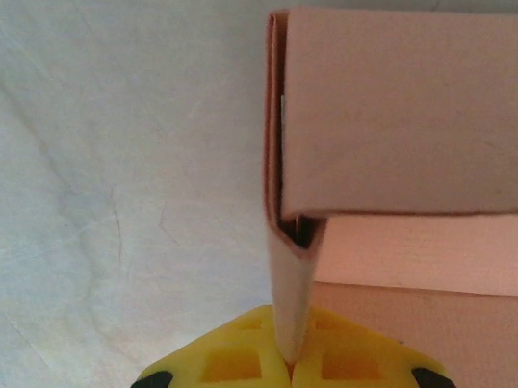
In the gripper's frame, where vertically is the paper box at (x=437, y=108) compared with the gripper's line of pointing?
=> Jog 0.059 metres up.
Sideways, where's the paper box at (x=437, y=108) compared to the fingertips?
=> Should be 0.020 metres to the right.
